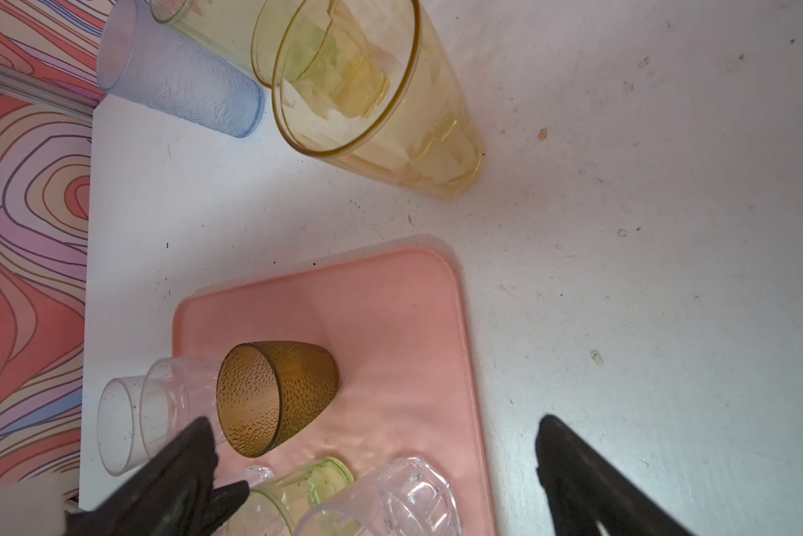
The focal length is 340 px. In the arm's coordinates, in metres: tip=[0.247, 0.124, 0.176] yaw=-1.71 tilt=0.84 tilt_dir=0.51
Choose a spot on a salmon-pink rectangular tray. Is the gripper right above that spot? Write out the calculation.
Salmon-pink rectangular tray: at (377, 307)
Where the gripper would land: (500, 356)
Error right in the image ≈ -0.096 m
Error up in the image ≈ 0.030 m
Image right, in the arm's axes = (cos(yaw), sin(yaw)) = (cos(-1.71), sin(-1.71)) = (-0.139, -0.990)
Image up, in the arm's axes = (-sin(yaw), cos(yaw)) = (0.990, -0.139)
Move = error right × image right + error up × image up = -0.096 × (-0.139, -0.990) + 0.030 × (0.990, -0.139) = (0.043, 0.091) m
New position = tip + move = (0.247, 0.124) + (0.043, 0.091) = (0.290, 0.215) m
Length of the move = √(0.043² + 0.091²) = 0.101 m
Lined up (within 0.02 m)? 0.101 ≥ 0.02, so no
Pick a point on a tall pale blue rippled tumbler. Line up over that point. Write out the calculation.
Tall pale blue rippled tumbler: at (156, 69)
Where the gripper would land: (500, 356)
Error right in the image ≈ -0.249 m
Error up in the image ≈ 0.225 m
Image right, in the arm's axes = (cos(yaw), sin(yaw)) = (cos(-1.71), sin(-1.71)) = (-0.139, -0.990)
Image up, in the arm's axes = (-sin(yaw), cos(yaw)) = (0.990, -0.139)
Move = error right × image right + error up × image up = -0.249 × (-0.139, -0.990) + 0.225 × (0.990, -0.139) = (0.257, 0.215) m
New position = tip + move = (0.247, 0.124) + (0.257, 0.215) = (0.504, 0.339) m
Length of the move = √(0.257² + 0.215²) = 0.335 m
Already lined up (within 0.02 m)? 0.335 ≥ 0.02, so no
